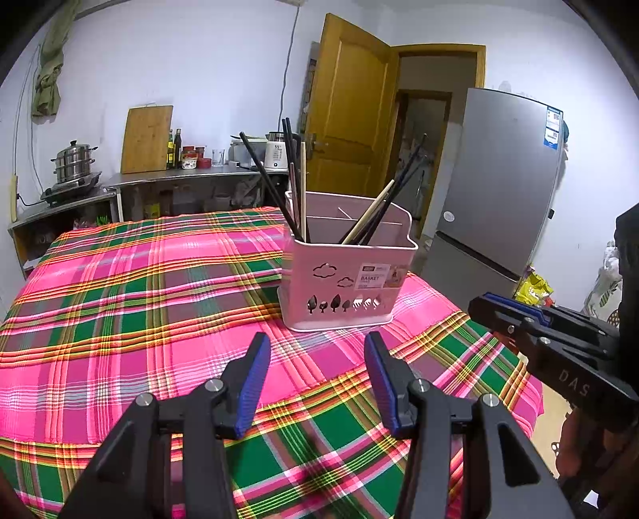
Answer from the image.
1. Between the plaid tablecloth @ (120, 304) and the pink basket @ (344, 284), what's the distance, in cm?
Roughly 29.4 cm.
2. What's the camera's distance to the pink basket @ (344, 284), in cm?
Roughly 26.5 cm.
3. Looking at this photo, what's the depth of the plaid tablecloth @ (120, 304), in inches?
Roughly 9.9 in.
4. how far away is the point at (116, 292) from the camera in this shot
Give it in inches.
Roughly 10.4 in.
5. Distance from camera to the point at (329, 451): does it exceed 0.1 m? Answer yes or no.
Yes.
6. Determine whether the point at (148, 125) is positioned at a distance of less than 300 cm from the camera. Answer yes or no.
Yes.
